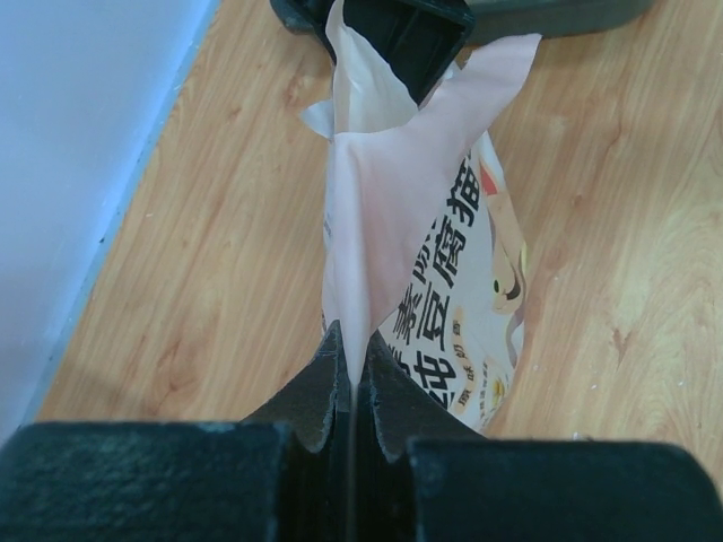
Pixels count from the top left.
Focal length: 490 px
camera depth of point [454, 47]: 20.2cm.
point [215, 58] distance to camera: 55.1cm.
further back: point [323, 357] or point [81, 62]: Point [81, 62].
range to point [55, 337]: 53.9cm.
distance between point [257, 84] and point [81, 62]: 17.3cm.
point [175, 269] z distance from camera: 49.7cm.
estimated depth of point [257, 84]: 52.0cm.
